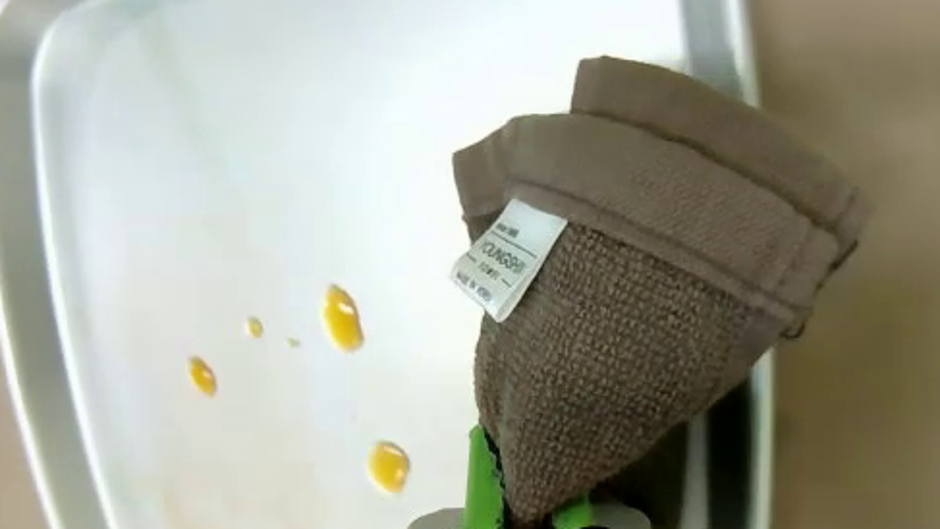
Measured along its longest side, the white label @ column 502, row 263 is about 0.7 inches.
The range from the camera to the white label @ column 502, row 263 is 4.7 inches.
